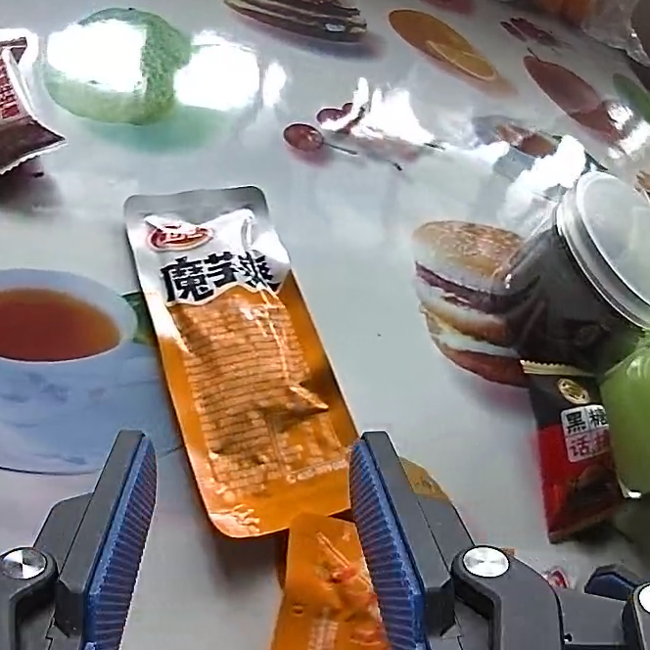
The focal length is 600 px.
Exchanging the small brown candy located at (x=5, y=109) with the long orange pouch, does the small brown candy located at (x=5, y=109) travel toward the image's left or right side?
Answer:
right
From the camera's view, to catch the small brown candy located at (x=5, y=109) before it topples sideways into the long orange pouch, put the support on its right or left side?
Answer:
right
